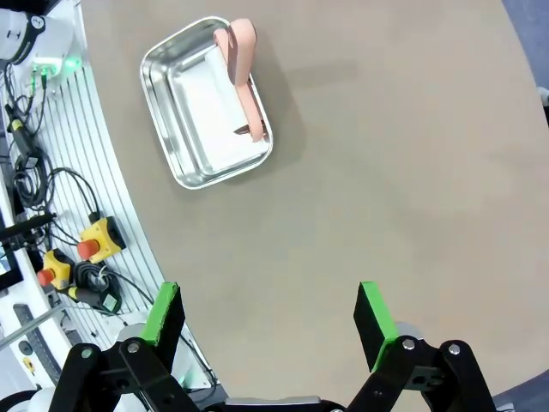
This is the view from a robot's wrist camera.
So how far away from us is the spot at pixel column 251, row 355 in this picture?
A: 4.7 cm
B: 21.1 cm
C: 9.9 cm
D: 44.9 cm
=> D
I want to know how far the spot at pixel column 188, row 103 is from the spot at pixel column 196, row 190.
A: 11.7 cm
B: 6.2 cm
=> A
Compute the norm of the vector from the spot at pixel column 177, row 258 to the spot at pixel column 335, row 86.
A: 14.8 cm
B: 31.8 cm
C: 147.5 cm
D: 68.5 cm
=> B
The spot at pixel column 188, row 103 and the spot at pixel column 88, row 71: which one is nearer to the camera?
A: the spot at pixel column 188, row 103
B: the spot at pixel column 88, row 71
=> A
